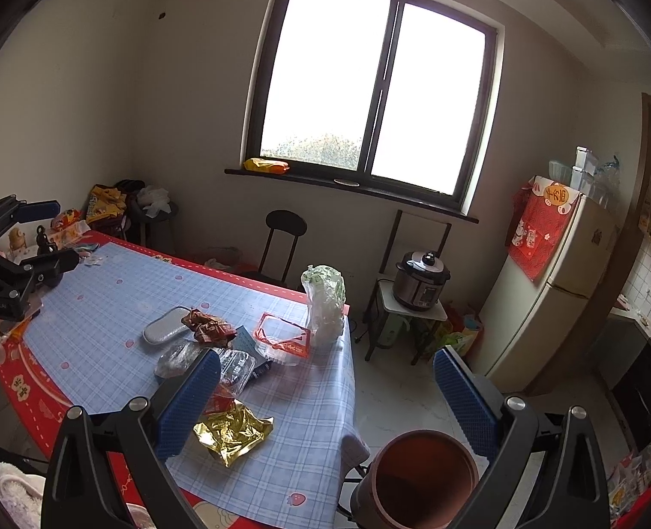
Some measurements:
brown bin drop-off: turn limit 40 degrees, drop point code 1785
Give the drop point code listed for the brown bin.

1785

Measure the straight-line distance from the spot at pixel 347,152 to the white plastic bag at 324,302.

approximately 120.7 cm

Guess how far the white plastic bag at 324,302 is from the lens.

approximately 57.8 cm

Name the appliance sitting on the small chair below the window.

an electric cooker

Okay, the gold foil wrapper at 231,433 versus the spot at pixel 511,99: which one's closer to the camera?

the gold foil wrapper at 231,433

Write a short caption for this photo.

Crumpled wrappers on a checked tablecloth

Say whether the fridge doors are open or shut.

shut

